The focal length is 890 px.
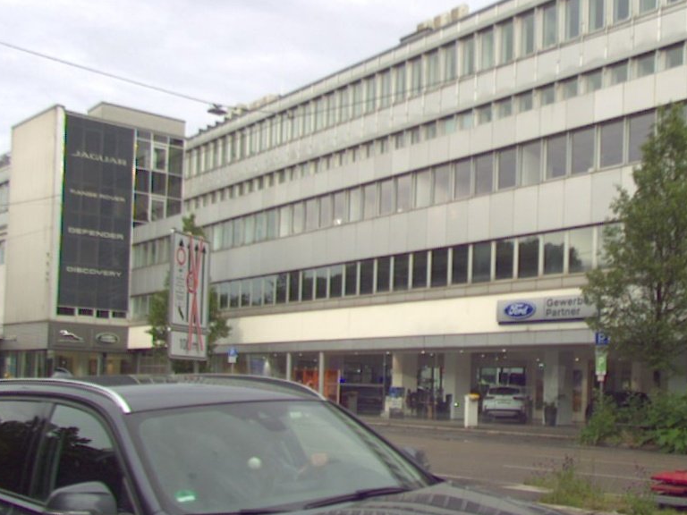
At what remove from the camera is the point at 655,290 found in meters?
24.9

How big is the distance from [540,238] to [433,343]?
681cm

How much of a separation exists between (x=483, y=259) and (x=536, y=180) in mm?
4682

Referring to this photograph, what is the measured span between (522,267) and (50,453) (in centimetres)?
3686

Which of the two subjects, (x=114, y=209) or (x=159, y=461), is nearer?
(x=159, y=461)

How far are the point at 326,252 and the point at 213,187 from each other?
2104cm

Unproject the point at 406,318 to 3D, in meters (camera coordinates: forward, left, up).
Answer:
(38.53, -2.75, -2.59)

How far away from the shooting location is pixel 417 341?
3770 cm

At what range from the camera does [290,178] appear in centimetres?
5531

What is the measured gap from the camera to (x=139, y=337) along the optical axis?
61126 millimetres

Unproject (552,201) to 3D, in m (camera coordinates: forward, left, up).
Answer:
(32.71, -7.70, 1.99)

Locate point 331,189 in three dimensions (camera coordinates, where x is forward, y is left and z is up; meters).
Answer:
(44.18, 0.51, 3.20)

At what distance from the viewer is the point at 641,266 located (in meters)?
24.0

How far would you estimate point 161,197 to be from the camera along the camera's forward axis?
216 feet

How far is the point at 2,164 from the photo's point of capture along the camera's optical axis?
69737 millimetres

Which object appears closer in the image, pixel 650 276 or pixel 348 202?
pixel 650 276

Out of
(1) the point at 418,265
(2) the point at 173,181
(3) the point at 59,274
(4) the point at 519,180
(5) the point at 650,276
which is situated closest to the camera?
(5) the point at 650,276

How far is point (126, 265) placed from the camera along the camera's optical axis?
63270 mm

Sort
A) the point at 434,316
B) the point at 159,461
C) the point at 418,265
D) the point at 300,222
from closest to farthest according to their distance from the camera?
the point at 159,461 → the point at 434,316 → the point at 418,265 → the point at 300,222

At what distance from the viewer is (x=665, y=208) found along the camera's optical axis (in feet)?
80.5

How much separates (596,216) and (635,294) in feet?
10.7

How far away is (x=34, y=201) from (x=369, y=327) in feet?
106

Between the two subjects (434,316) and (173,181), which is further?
(173,181)
